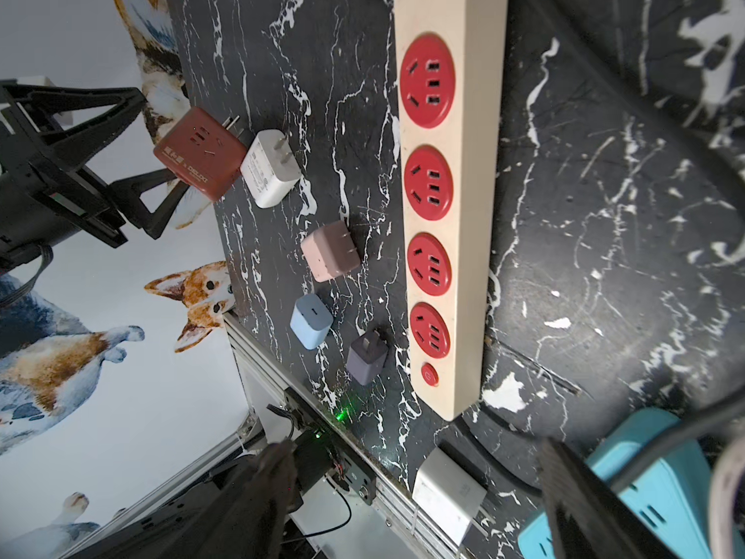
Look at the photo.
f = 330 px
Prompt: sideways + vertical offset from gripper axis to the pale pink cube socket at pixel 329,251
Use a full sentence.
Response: Move the gripper 76 millimeters to the left and 24 millimeters down.

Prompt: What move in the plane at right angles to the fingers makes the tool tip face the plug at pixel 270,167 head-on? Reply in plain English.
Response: 132 millimeters to the left and 32 millimeters up to line up with the plug at pixel 270,167.

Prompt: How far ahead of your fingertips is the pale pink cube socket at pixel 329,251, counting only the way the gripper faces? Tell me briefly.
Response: About 191 millimeters along the axis.

